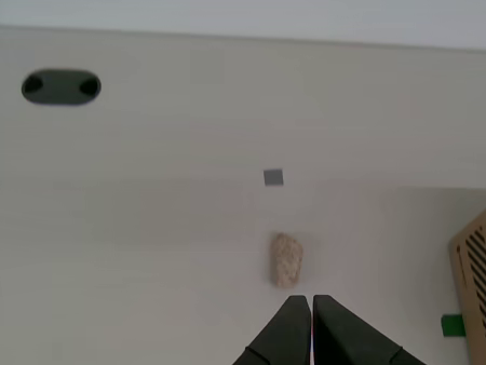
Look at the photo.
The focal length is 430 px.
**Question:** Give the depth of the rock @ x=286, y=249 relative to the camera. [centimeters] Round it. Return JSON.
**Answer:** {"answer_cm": 44}

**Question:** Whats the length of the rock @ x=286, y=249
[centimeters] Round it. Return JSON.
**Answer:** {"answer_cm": 6}

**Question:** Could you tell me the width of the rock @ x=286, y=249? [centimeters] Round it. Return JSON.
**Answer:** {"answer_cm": 3}

